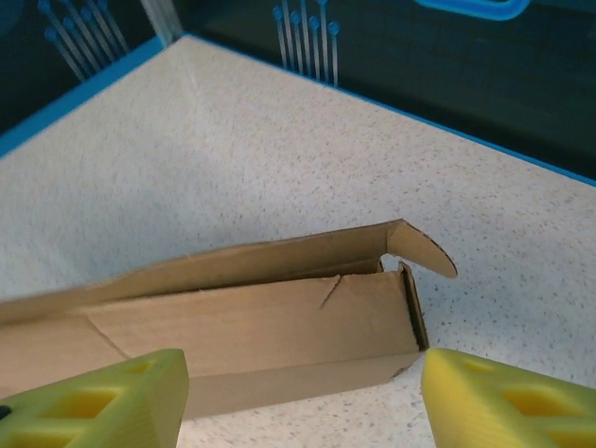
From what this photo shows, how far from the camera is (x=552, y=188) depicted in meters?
0.429

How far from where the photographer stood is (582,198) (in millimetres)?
416

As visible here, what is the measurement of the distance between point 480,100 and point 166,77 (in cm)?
53.1

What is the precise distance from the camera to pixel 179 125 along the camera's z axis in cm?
59.3

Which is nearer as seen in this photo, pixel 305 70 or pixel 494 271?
pixel 494 271

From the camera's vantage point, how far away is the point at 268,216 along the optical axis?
1.517 ft

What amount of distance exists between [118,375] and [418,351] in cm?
16.7

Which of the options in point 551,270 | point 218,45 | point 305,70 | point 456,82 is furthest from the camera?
point 218,45

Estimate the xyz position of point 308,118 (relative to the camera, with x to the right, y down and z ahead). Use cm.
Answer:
(1.6, -15.8, 55.9)

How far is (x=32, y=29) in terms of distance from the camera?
0.633 meters

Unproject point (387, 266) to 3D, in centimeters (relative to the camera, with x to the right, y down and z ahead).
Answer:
(9.6, 4.6, 39.8)

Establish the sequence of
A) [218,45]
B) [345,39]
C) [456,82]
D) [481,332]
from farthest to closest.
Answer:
[218,45] > [345,39] > [456,82] > [481,332]

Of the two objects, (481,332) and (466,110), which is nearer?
(481,332)

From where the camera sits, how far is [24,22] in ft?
2.033

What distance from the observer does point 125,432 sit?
63 mm

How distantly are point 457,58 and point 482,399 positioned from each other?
0.479 metres

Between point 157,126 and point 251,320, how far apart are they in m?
0.492

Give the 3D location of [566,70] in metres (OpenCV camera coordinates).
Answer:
(0.280, -0.160, 0.385)

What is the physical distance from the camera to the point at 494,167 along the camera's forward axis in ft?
1.505

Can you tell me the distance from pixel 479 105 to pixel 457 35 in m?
0.093

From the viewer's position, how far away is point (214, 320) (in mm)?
206

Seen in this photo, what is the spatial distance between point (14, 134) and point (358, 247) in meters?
0.721

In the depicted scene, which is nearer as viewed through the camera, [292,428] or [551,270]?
[292,428]
